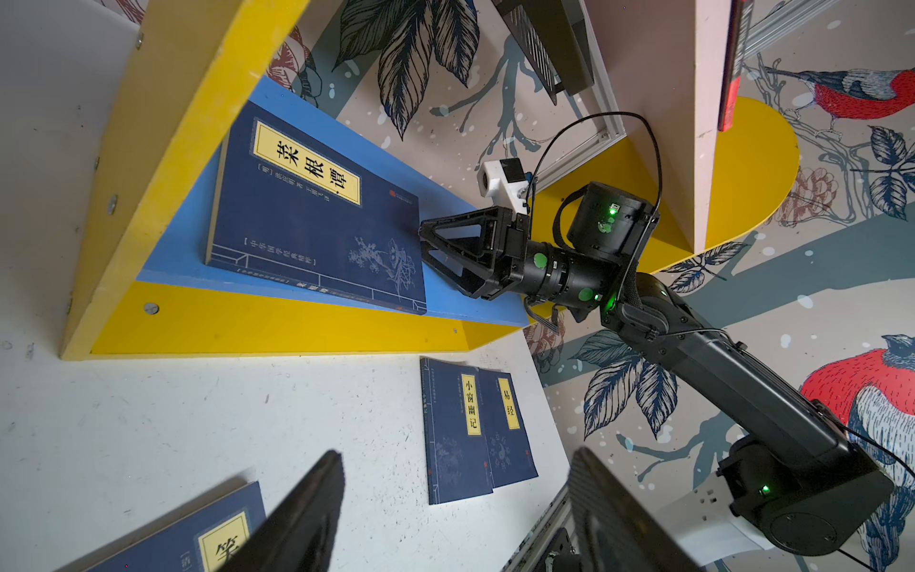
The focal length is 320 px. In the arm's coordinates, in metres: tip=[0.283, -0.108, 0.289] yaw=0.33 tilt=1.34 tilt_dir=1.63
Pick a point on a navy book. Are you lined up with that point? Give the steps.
Navy book: at (312, 225)
Where the gripper would land if lowered straight down: (160, 547)
Error right in the image ≈ -0.032 m (as if seen from straight overhead; perspective puts the point's pixel right of the landing spot)
Error up in the image ≈ 0.174 m
Image right, in the arm's axes = (cos(yaw), sin(yaw)) = (cos(0.33), sin(0.33)) = (0.946, 0.324)
Image up, in the arm's axes = (-sin(yaw), cos(yaw)) = (-0.324, 0.946)
Move = error right × image right + error up × image up = -0.032 × (0.946, 0.324) + 0.174 × (-0.324, 0.946) = (-0.087, 0.154) m
Target = tip + move = (0.283, -0.108) + (-0.087, 0.154) = (0.196, 0.046) m
Distance to move = √((-0.087)² + 0.154²) = 0.177 m
Lined up (within 0.02 m)? 0.177 ≥ 0.02, so no
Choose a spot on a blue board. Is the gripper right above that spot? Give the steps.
Blue board: at (176, 267)
Where the gripper would land if lowered straight down: (160, 547)
Error right in the image ≈ -0.084 m (as if seen from straight overhead; perspective puts the point's pixel right of the landing spot)
Error up in the image ≈ 0.101 m
Image right, in the arm's axes = (cos(yaw), sin(yaw)) = (cos(0.33), sin(0.33)) = (0.946, 0.324)
Image up, in the arm's axes = (-sin(yaw), cos(yaw)) = (-0.324, 0.946)
Move = error right × image right + error up × image up = -0.084 × (0.946, 0.324) + 0.101 × (-0.324, 0.946) = (-0.112, 0.068) m
Target = tip + move = (0.283, -0.108) + (-0.112, 0.068) = (0.171, -0.040) m
Distance to move = √((-0.112)² + 0.068²) = 0.131 m
Lined up (within 0.02 m)? 0.131 ≥ 0.02, so no
